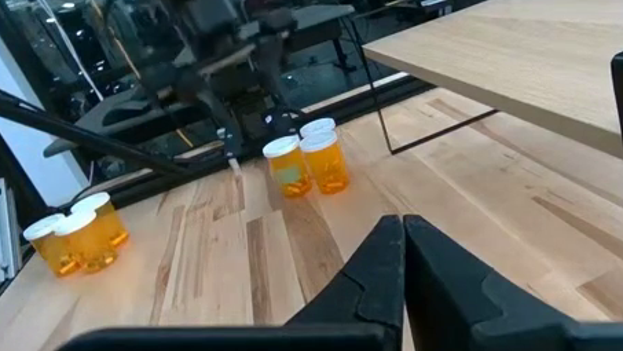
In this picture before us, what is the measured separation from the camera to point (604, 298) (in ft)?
0.882

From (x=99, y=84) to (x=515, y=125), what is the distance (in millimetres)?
3690

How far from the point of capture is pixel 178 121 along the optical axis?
1077mm

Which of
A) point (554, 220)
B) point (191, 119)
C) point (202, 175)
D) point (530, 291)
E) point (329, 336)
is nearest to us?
point (329, 336)

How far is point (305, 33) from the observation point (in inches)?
42.91

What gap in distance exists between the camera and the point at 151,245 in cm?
58.4

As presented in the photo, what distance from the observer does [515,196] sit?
1.282ft

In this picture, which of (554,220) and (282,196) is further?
(282,196)

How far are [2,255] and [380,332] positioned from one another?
758mm

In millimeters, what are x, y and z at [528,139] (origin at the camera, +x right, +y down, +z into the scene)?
(245, -40, 475)

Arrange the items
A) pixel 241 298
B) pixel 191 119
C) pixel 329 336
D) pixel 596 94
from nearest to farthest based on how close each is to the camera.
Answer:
pixel 329 336
pixel 596 94
pixel 241 298
pixel 191 119

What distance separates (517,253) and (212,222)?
1.242ft

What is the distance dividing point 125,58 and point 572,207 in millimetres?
3731

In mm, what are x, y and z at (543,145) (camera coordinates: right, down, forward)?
(251, -32, 453)

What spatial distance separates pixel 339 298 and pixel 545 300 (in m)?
0.275

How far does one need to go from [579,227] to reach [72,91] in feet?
12.890

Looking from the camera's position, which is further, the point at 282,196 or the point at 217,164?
the point at 217,164

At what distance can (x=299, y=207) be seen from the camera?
1.759ft

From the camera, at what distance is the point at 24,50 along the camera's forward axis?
347.3cm

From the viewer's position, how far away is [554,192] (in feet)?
1.233

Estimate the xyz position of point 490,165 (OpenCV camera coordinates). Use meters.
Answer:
(0.193, -0.010, 0.460)

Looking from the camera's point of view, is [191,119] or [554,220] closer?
[554,220]

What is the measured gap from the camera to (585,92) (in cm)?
20.8
